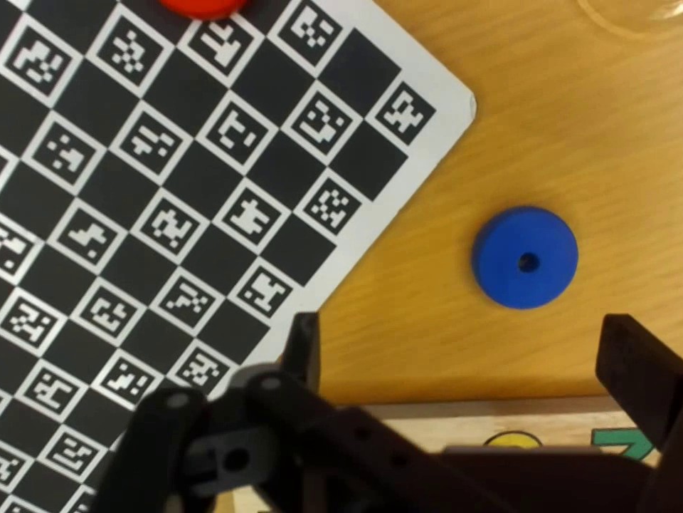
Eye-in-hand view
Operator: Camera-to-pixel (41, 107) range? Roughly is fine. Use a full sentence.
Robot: The depth at pixel (41, 107) is 7 inches.
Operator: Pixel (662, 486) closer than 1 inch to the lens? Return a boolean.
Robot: false
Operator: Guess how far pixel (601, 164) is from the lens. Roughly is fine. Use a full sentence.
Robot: The estimated depth of pixel (601, 164) from the camera is 7 inches.
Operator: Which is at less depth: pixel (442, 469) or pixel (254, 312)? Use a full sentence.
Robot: Comparing how far pixel (442, 469) and pixel (254, 312) are from the camera, the nearer is pixel (442, 469).
